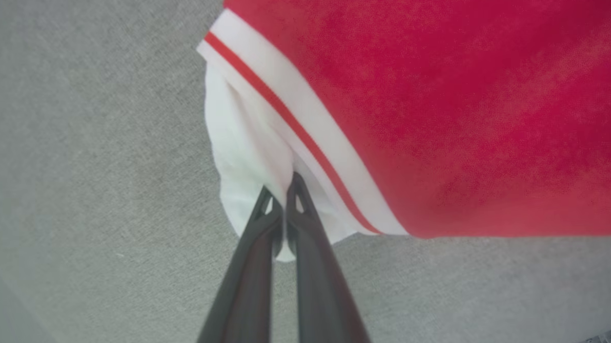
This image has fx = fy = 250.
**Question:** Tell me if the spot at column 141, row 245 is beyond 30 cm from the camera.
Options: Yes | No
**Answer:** No

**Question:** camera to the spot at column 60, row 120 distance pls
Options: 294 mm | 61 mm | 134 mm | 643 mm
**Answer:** 134 mm

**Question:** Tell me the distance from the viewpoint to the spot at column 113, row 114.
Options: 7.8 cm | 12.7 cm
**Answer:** 12.7 cm

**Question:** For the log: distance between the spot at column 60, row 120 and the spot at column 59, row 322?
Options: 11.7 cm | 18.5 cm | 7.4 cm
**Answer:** 18.5 cm

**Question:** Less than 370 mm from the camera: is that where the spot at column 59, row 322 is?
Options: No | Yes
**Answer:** Yes

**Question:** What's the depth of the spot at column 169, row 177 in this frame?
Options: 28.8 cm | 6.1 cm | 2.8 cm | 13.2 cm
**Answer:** 13.2 cm

